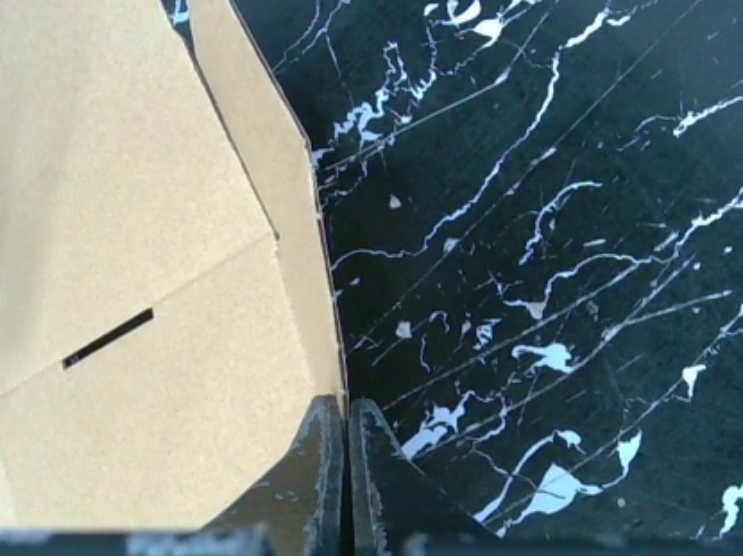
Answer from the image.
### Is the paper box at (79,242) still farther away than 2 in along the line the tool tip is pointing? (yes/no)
yes

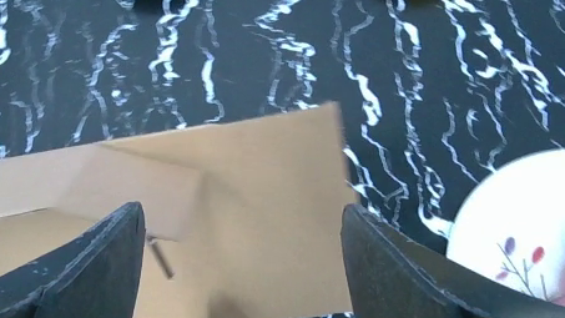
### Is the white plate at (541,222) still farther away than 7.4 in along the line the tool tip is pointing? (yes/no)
no

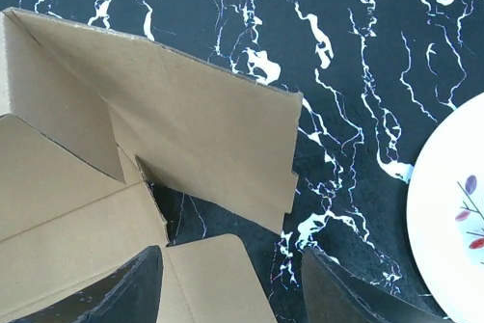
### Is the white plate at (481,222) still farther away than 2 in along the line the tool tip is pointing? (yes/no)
yes

